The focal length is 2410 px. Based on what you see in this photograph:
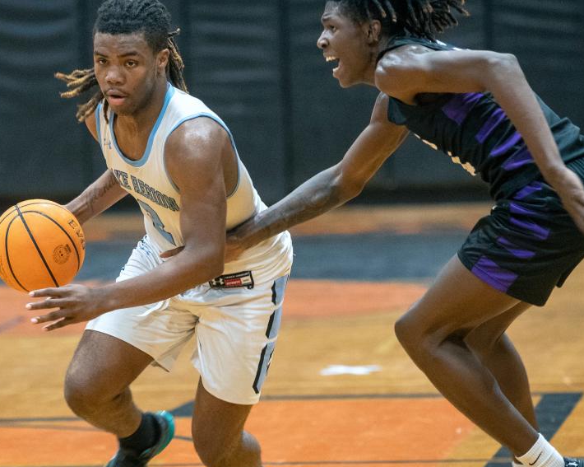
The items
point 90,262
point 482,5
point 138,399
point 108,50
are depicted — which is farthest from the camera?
point 482,5

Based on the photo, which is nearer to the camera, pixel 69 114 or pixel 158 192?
pixel 158 192

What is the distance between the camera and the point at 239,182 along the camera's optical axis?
7940 millimetres

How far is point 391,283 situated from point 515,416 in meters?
11.3

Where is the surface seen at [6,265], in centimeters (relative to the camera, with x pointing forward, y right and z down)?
(738, -87, 10)

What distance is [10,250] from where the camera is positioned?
290 inches

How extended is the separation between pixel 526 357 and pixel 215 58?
48.7 ft

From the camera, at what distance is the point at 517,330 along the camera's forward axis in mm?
14904

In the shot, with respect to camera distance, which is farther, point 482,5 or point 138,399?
point 482,5

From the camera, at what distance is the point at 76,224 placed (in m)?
7.79

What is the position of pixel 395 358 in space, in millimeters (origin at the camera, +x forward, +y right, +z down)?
(13641, 586, 709)

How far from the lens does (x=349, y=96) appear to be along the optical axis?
90.7 feet

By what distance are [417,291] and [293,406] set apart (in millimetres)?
6152

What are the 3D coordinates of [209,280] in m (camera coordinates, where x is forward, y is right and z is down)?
(7.28, -0.25, 0.14)

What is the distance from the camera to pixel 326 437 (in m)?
10.5

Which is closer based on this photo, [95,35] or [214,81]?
[95,35]

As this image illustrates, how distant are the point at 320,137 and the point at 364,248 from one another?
17.0 feet

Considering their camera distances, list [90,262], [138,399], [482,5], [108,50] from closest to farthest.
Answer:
[108,50]
[138,399]
[90,262]
[482,5]

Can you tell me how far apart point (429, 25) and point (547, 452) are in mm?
1382

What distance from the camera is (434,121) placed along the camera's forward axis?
24.1 ft

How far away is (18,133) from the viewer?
2795 centimetres

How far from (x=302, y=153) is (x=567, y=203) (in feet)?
70.1

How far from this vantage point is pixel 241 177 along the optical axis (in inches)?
313
